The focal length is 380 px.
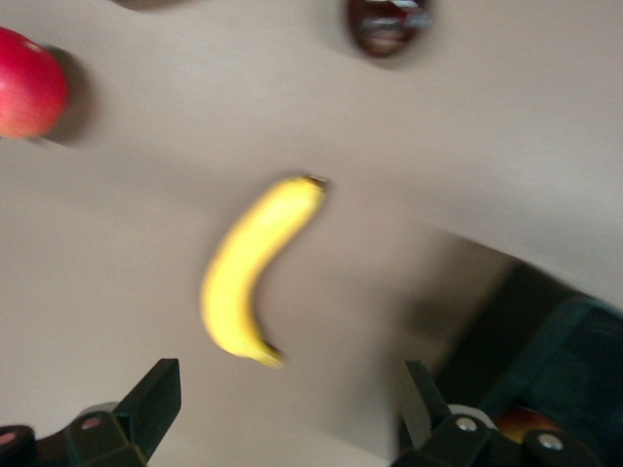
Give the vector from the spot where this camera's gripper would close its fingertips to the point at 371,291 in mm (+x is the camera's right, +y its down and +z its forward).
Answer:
(63, -12, 190)

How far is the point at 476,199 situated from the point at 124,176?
1.034 feet

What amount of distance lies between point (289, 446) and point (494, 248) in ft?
0.99

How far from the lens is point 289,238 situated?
13.65 inches

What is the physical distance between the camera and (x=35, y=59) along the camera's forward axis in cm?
27.9

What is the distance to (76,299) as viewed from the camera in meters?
0.39

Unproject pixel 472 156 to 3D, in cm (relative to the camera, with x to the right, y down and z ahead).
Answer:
(13.1, -6.8, 31.1)

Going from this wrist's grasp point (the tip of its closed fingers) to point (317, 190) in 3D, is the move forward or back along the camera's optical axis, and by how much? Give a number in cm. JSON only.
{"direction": "forward", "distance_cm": 14.1}

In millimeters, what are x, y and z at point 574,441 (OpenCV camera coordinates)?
(67, 52, 96)

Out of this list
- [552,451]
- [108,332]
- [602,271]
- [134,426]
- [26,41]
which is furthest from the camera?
[108,332]

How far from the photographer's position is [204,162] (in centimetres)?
33.4

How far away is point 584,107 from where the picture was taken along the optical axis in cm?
29.3

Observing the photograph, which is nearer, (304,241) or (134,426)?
(134,426)

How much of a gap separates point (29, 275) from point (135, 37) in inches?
10.34

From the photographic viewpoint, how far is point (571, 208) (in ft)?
1.03

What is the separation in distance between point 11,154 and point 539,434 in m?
0.44

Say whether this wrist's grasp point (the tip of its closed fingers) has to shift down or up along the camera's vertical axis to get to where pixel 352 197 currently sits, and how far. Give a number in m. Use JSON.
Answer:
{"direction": "up", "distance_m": 0.098}

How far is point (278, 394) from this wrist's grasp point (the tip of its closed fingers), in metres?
0.26

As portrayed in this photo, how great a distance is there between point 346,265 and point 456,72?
18.4 centimetres

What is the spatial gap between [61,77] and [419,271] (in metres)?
0.34

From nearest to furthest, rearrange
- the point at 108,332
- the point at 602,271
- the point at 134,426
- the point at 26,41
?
1. the point at 134,426
2. the point at 26,41
3. the point at 602,271
4. the point at 108,332

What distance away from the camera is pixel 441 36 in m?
0.29

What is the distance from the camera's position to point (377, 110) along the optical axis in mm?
308

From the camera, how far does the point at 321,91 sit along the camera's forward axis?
308 mm

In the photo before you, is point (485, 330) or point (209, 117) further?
point (485, 330)

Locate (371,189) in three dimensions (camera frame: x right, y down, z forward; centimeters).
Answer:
(4.9, -4.2, 32.7)

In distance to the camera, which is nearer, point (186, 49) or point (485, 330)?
point (186, 49)
